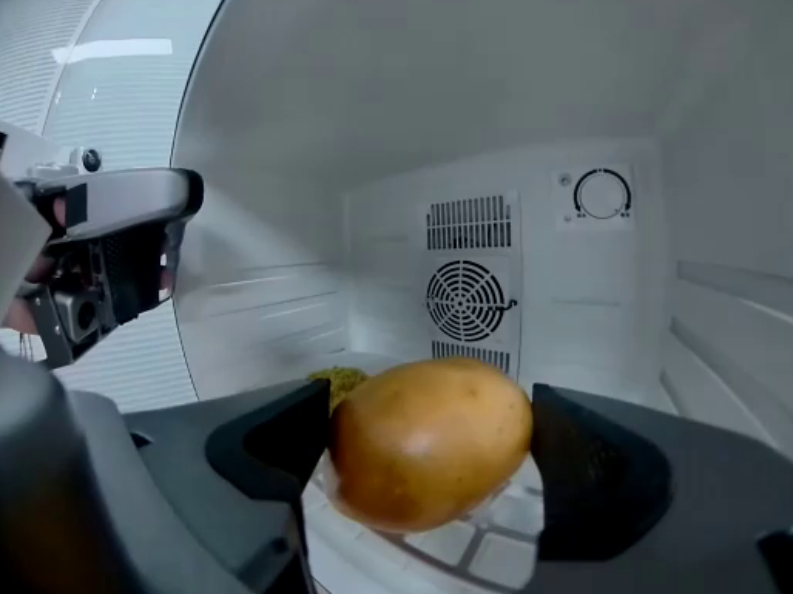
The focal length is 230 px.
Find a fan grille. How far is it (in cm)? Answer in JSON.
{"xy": [466, 300], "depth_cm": 21.8}
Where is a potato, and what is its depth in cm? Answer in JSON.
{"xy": [429, 442], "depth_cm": 5.7}
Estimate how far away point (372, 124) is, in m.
0.144
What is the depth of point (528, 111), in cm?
12.6
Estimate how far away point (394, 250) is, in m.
0.272
